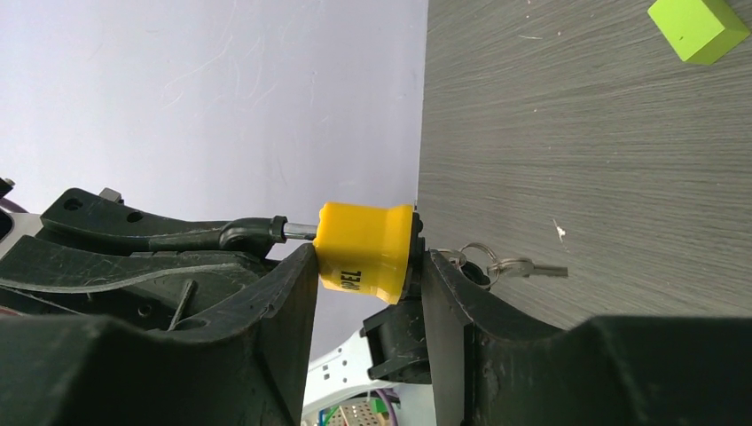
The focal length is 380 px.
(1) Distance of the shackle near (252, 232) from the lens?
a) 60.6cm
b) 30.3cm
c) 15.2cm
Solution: c) 15.2cm
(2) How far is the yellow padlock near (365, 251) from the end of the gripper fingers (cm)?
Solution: 1.5cm
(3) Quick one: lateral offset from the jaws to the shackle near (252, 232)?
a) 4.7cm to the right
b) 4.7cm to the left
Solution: b) 4.7cm to the left
